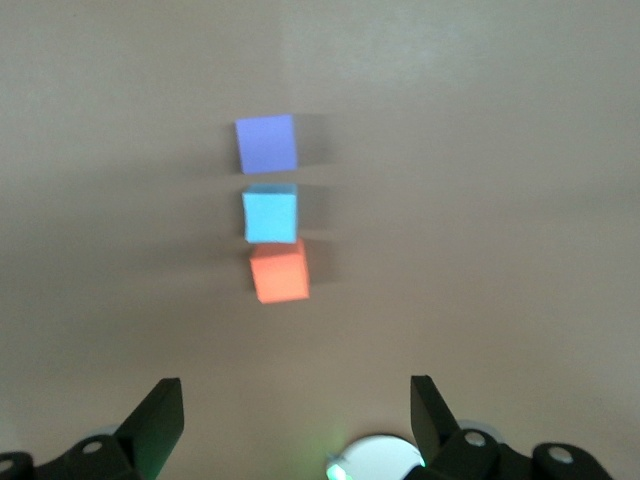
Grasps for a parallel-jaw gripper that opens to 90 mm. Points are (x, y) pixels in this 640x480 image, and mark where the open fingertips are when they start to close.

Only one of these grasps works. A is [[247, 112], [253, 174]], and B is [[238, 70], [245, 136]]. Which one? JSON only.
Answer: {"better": "A", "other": "finger_hits_object"}

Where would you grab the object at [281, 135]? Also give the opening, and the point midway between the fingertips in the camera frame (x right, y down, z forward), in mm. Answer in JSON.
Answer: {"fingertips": [[235, 145], [304, 139]], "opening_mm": 82, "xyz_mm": [-62, -116, 453]}

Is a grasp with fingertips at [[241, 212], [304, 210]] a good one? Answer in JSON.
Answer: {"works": true}

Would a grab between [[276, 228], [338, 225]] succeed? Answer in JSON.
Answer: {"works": false, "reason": "finger_hits_object"}

